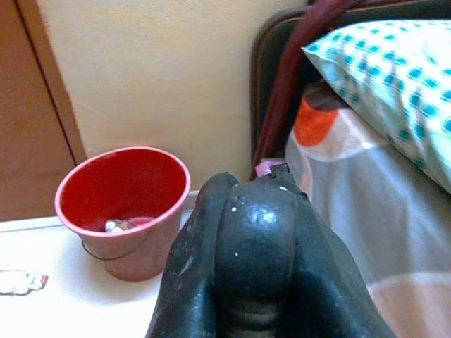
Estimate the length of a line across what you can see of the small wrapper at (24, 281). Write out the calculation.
Physical size ≈ 6.3 cm
Endpoints: (24, 270), (24, 295)
Size in pixels = 295 - 270 = 25 px
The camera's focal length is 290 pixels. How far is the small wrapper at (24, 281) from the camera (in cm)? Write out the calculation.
Depth = focal length * physical size / size in pixels = 290 * 6.3 / 25 = 73.1 cm
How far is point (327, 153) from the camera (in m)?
0.492
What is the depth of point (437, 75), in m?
0.347
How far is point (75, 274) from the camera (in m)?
0.781
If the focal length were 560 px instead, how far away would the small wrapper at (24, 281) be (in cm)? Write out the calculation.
Depth = focal length * physical size / size in pixels = 560 * 6.3 / 25 = 141.1 cm
